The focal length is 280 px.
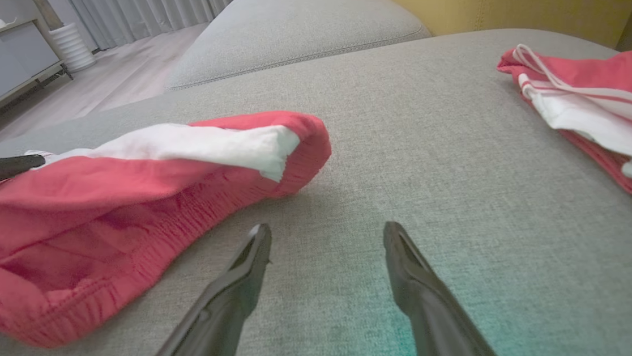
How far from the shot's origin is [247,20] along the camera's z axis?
0.71m

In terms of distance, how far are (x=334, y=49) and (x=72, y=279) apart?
521 millimetres

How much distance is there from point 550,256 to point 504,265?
21 millimetres

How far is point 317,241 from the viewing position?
0.453 feet

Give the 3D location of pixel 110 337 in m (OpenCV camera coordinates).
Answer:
(-0.096, 0.074, 0.122)

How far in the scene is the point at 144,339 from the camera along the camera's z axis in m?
0.12

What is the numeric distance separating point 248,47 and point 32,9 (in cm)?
317.8

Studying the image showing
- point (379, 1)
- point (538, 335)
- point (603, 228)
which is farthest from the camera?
point (379, 1)

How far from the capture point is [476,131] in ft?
0.59

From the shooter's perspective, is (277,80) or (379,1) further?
(379,1)

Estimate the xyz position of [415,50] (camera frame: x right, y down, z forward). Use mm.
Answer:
(110, -138, 317)

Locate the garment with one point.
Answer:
(102,210)

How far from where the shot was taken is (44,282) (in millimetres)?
121

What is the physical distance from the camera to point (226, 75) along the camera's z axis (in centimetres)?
55.4

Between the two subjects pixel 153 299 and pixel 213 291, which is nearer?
pixel 213 291

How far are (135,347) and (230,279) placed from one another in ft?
0.28

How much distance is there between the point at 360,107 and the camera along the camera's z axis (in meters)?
0.23

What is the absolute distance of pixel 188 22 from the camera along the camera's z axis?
10.662ft
